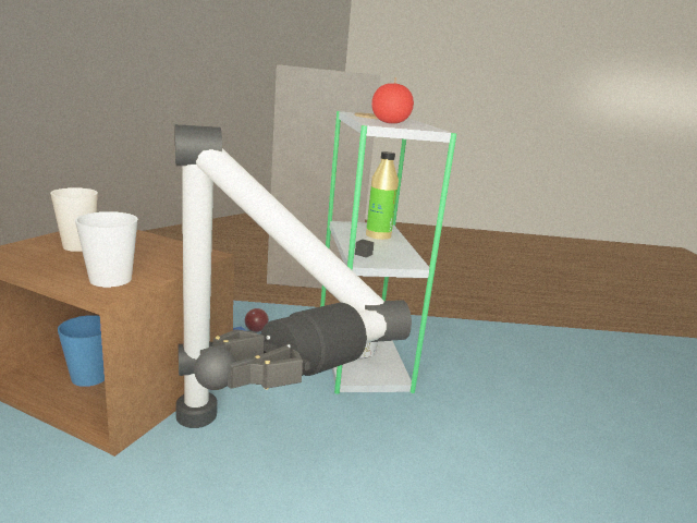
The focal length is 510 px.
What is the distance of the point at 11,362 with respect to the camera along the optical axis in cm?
96.3

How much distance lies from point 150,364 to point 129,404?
6.8 centimetres

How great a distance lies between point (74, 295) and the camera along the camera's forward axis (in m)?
0.748

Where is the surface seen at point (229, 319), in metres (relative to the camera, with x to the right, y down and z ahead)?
(-0.234, 0.114, 1.008)

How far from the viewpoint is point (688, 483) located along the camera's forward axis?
866mm

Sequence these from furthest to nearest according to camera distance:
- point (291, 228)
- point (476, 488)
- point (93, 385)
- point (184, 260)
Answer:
1. point (93, 385)
2. point (476, 488)
3. point (184, 260)
4. point (291, 228)

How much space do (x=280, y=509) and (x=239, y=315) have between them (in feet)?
2.052

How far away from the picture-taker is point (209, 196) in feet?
2.319

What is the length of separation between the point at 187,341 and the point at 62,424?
0.253m

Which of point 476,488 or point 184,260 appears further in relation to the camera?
point 476,488

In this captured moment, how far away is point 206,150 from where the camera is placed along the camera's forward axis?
0.659 m

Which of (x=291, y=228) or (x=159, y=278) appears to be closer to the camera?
(x=291, y=228)

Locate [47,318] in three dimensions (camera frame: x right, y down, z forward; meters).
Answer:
(-0.594, 0.113, 1.013)

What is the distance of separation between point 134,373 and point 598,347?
1105 millimetres

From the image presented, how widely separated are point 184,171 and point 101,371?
48.0cm

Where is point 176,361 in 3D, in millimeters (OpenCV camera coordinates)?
(-296, 172, 886)

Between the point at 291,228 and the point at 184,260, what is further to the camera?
the point at 184,260

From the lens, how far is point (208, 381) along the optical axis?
18.60 inches

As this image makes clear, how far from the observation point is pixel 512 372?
1.157 meters

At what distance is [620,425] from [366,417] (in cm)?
50.2

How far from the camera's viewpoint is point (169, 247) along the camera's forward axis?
0.976 metres

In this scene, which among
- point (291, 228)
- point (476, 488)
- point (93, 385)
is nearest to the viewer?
point (291, 228)

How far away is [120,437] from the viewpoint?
2.623 feet
